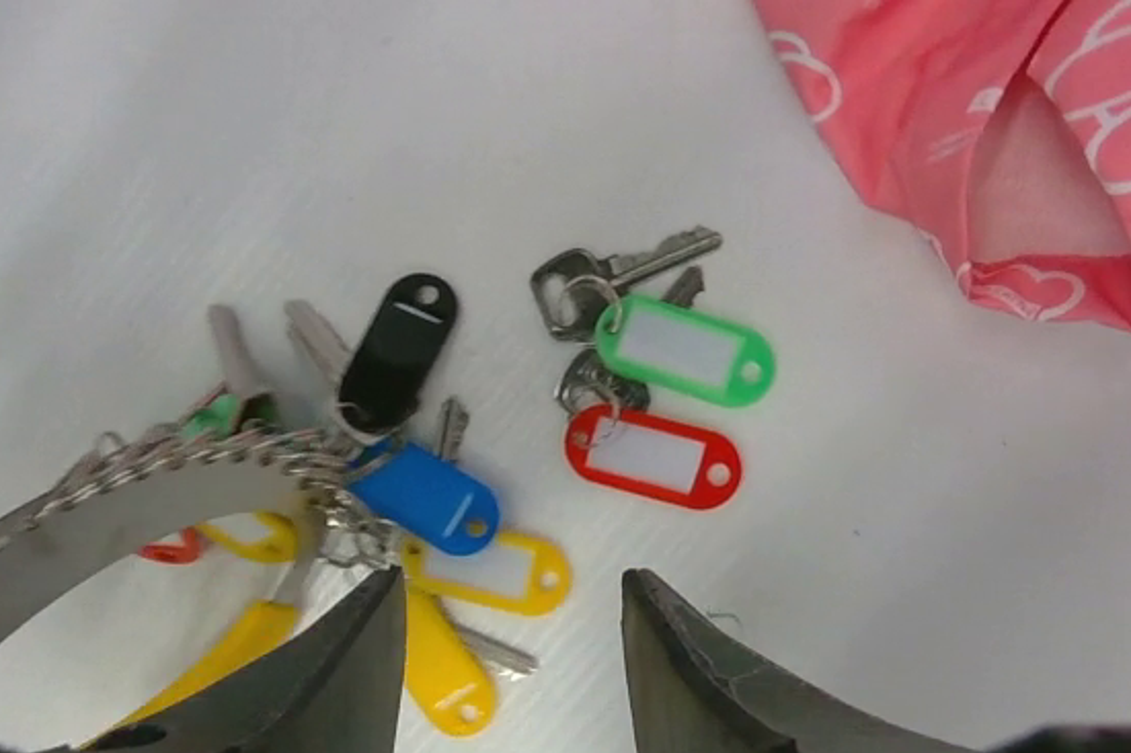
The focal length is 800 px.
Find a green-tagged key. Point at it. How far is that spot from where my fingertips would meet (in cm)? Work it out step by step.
Where the fingertips would meet: at (513, 585), depth ≈ 14.9 cm
Green-tagged key: at (717, 360), depth ≈ 21.5 cm
Ahead = object depth - fingertip depth = 21.5 - 14.9 = 6.6 cm
Right of the fingertips ≈ 5.4 cm
Down from the fingertips ≈ -5.3 cm
Straight-line distance = sqrt(ahead^2 + right^2 + down^2) = sqrt(6.6^2 + 5.4^2 + (-5.3)^2) = 10.0 cm
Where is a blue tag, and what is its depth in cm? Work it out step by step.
Pixel: (415, 491)
Opposite edges: (380, 468), (493, 535)
Span in the image = sqrt((493 - 380)^2 + (535 - 468)^2) = 131 px
Physical span ≈ 3.7 cm
Depth = focal length * physical span / span in the image = 800 * 3.7 / 131 = 22.6 cm
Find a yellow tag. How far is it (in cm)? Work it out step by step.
Pixel: (520, 575)
Opposite edges: (403, 547), (569, 585)
Span in the image = sqrt((569 - 403)^2 + (585 - 547)^2) = 170 px
Physical span ≈ 4.9 cm
Depth = focal length * physical span / span in the image = 800 * 4.9 / 170 = 23.1 cm
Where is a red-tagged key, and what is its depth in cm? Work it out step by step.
Pixel: (649, 456)
Opposite edges: (566, 433), (740, 480)
Span in the image = sqrt((740 - 566)^2 + (480 - 433)^2) = 180 px
Physical span ≈ 4.9 cm
Depth = focal length * physical span / span in the image = 800 * 4.9 / 180 = 21.8 cm
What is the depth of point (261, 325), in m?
0.24
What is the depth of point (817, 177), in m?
0.21
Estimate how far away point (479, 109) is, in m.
0.23
